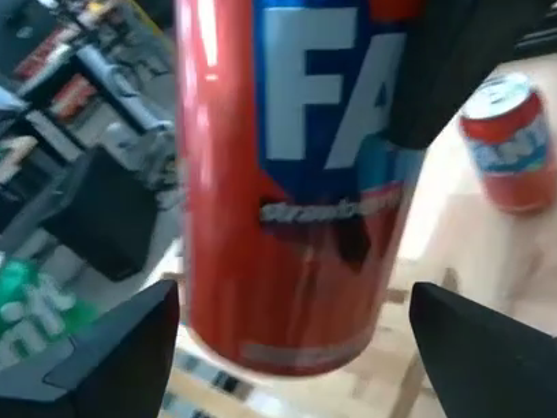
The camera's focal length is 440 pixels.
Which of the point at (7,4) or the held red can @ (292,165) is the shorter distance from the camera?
It looks like the held red can @ (292,165) is nearer.
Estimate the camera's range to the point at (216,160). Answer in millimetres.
It's about 101 mm away.
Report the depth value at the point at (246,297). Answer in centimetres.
It's 11.3 cm away.
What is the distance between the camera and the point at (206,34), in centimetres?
Depth: 9.1 cm.
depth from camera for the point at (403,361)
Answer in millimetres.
I'd say 214 mm.
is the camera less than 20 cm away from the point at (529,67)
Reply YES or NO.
NO
